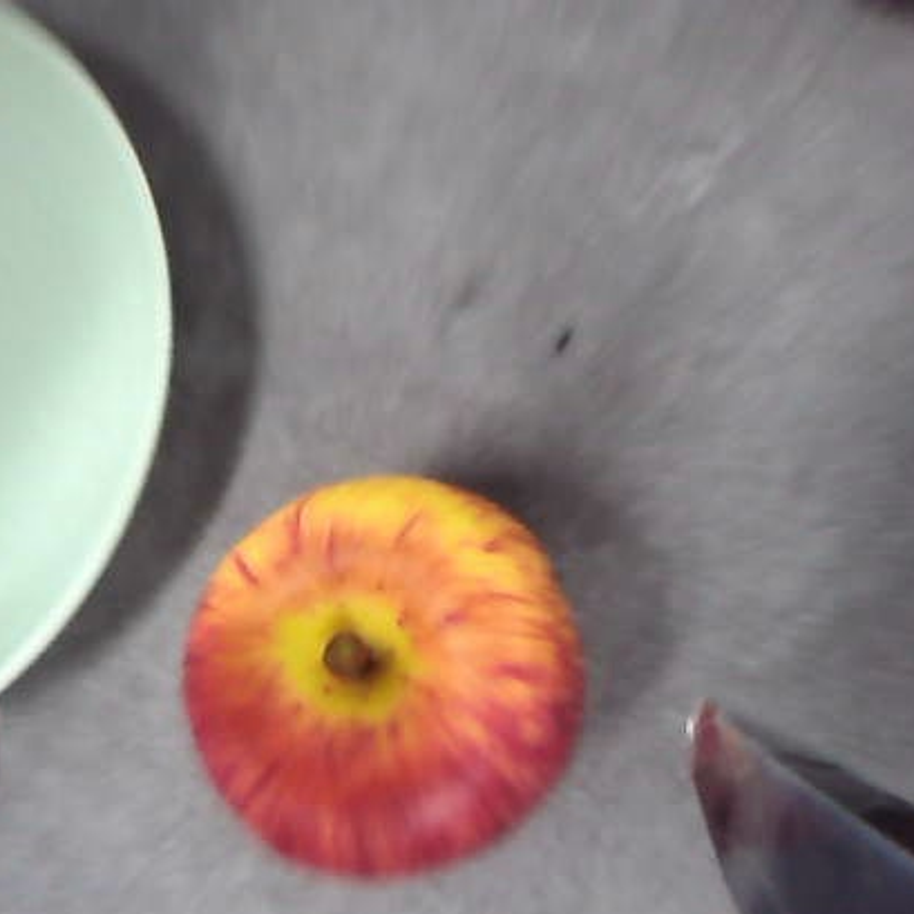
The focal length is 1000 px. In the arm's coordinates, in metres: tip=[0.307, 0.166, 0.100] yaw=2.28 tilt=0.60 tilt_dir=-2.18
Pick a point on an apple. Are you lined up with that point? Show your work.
Apple: pixel (383, 669)
Going straight down, the gripper lands at: (376, 730)
Error right in the image ≈ 0.001 m
Error up in the image ≈ 0.010 m
Image right, in the arm's axes = (cos(yaw), sin(yaw)) = (cos(2.28), sin(2.28)) = (-0.651, 0.759)
Image up, in the arm's axes = (-sin(yaw), cos(yaw)) = (-0.759, -0.651)
Move = error right × image right + error up × image up = 0.001 × (-0.651, 0.759) + 0.010 × (-0.759, -0.651) = (-0.008, -0.006) m
Target = tip + move = (0.307, 0.166) + (-0.008, -0.006) = (0.299, 0.160) m
Distance to move = √((-0.008)² + (-0.006)²) = 0.010 m
Lined up (within 0.02 m)? 0.010 < 0.02, so yes
